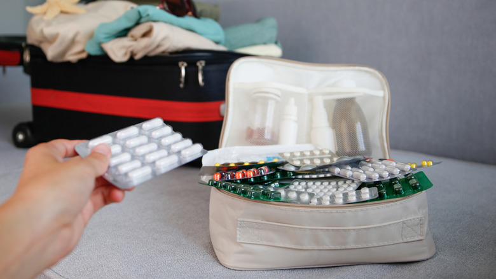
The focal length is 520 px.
From where the picture was taken, the white plastic bottle at pixel (321,127) is about 67.1 cm away.
Comparing the capsule in blister pack at pixel (143,152) with the suitcase at pixel (124,95), the nearer to the camera is the capsule in blister pack.
The distance of the teal clothing at pixel (151,16) from the suitcase at pixel (124,95) is about 14.1 cm.
The physical length of the capsule in blister pack at pixel (143,152) comes to roughly 11.3 cm.
The range from the camera to the teal clothing at pixel (151,16) is 79.3 cm.
